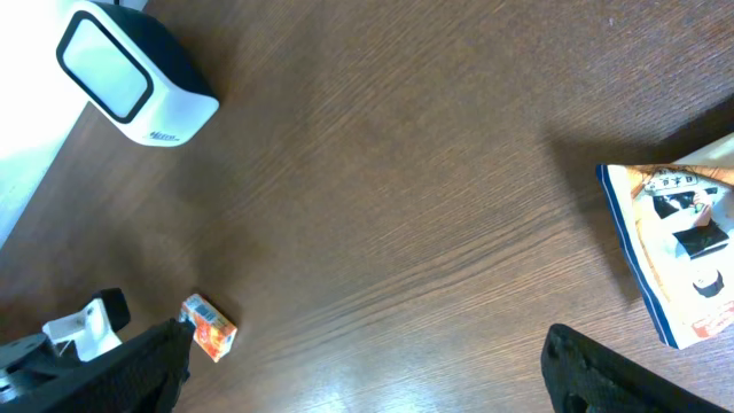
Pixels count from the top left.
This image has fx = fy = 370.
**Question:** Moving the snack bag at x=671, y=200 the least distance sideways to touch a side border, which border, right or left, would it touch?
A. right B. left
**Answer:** A. right

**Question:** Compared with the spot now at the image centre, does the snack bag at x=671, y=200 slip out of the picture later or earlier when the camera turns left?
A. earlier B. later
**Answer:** A. earlier

